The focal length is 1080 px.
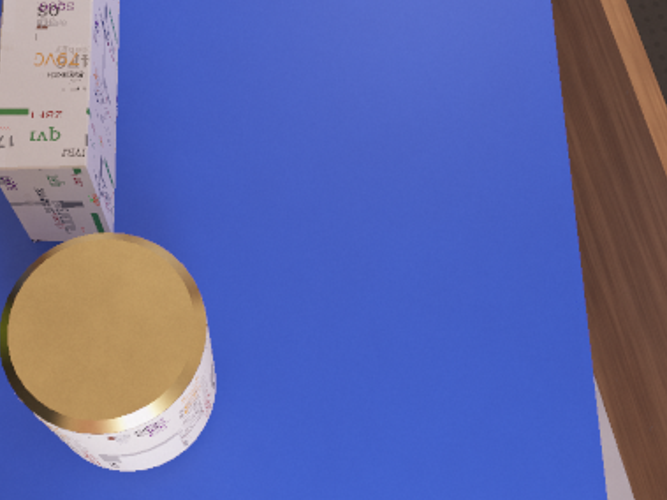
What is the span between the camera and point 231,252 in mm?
512

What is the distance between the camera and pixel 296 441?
0.486m

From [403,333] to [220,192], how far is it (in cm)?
11.1

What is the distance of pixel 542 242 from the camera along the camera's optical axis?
524 millimetres

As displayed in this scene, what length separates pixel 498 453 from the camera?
1.610 ft

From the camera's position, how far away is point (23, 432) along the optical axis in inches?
18.86

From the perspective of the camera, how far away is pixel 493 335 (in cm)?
50.8

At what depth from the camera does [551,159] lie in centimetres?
53.9

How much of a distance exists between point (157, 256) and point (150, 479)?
129mm

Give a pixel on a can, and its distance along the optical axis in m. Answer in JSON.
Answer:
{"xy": [111, 349], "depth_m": 0.382}

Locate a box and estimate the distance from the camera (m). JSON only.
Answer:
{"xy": [58, 30], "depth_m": 0.443}

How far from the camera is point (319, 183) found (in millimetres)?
526

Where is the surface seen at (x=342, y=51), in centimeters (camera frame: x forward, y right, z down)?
(55.0, 0.5, -10.2)

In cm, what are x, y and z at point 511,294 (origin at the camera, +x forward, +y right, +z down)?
(51.5, 8.4, 2.1)
